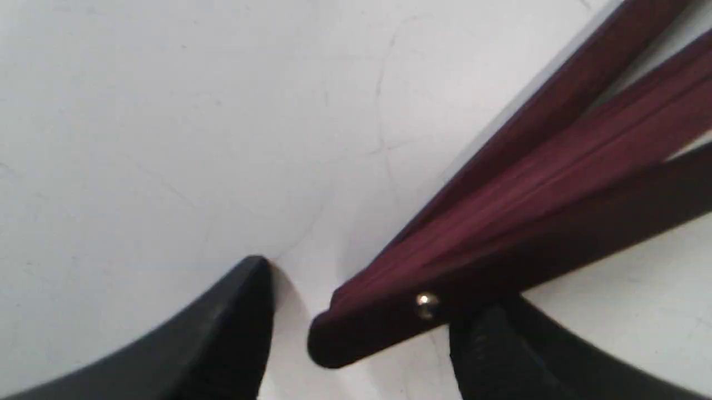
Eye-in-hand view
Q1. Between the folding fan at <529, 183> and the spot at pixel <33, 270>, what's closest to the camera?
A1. folding fan at <529, 183>

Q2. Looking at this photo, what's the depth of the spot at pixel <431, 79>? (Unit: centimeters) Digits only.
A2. 10.6

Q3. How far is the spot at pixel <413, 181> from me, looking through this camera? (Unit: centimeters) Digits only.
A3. 11.3

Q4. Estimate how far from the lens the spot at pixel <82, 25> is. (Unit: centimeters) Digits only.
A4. 10.5

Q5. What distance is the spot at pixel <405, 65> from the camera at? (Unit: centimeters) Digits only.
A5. 10.6

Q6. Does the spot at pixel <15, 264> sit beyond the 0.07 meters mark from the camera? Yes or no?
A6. Yes

